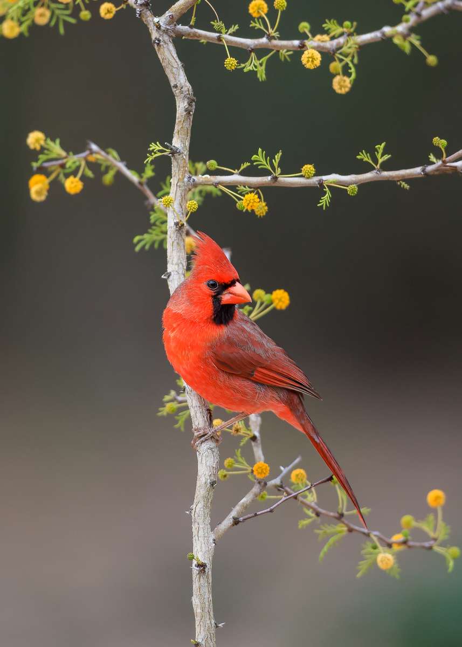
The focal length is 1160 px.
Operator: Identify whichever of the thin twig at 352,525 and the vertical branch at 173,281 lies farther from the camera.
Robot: the vertical branch
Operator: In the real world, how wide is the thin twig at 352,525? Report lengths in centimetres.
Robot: 0.4 cm
